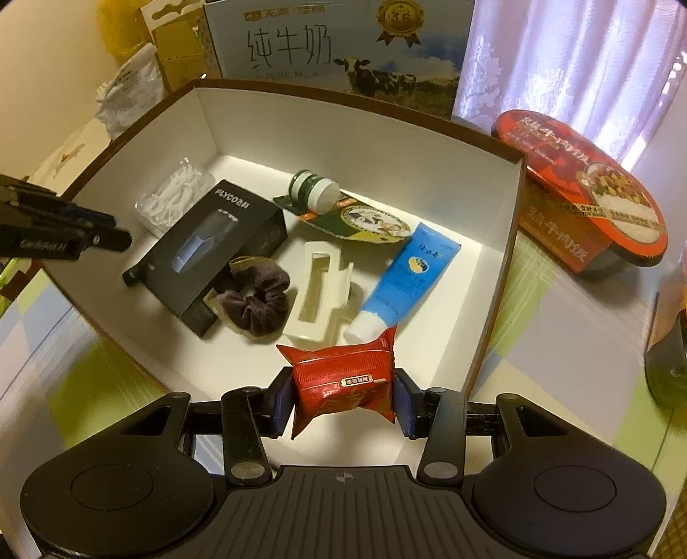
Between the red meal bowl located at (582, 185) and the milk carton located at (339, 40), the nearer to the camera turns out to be the red meal bowl.
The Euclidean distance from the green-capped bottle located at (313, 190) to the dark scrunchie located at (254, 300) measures 9.9cm.
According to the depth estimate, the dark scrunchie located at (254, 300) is 24.6cm from the camera.
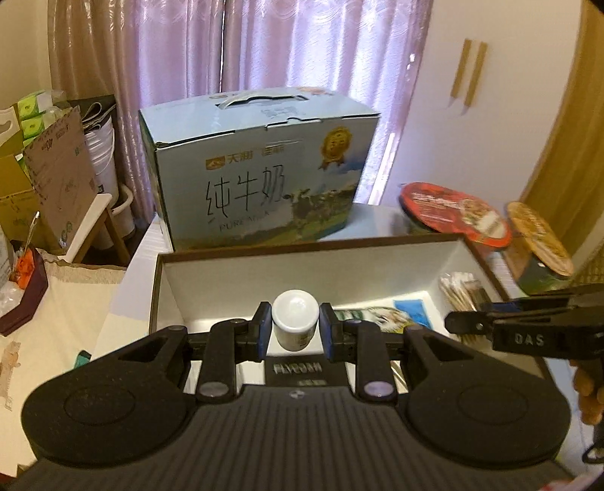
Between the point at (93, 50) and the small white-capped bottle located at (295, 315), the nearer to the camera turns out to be the small white-capped bottle located at (295, 315).
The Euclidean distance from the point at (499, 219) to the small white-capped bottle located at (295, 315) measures 42.5cm.
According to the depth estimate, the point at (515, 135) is 50.0cm from the camera.
